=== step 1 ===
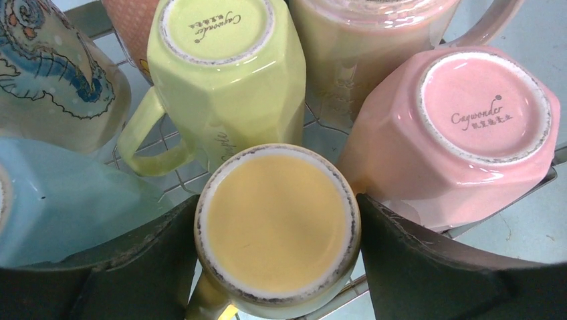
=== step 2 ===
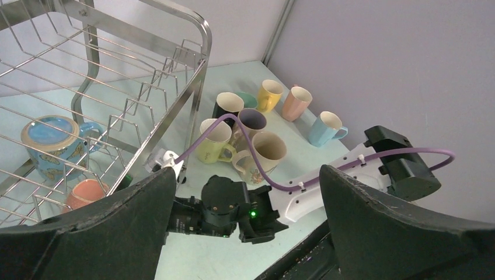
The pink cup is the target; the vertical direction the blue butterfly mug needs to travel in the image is down.
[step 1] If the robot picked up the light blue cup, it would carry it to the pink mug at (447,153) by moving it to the right in the frame.
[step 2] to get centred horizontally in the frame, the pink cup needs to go right.
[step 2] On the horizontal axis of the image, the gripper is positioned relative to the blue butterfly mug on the right.
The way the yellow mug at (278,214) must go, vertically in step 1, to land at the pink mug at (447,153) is up.
